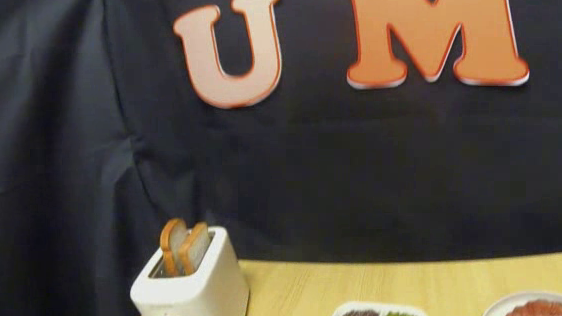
Report the depth value at the spot at pixel column 560, row 197. Give it in millimetres.
Maybe 504 mm.

How far from the camera would you say the cream toaster at column 187, row 299 is (millimetres)?
Maybe 360 mm.

What's the camera depth reading for the spot at pixel column 278, row 305 (millimetres)?
That's 530 mm.

What is the distance between the camera and the spot at pixel column 215, row 290 (millimetres)?
It's about 408 mm away.

Range to the spot at pixel column 67, row 275 (millimetres)?
Its depth is about 784 mm.

quick q: the spot at pixel column 170, row 236 under 680 mm from the cam? (Y/N)
Y

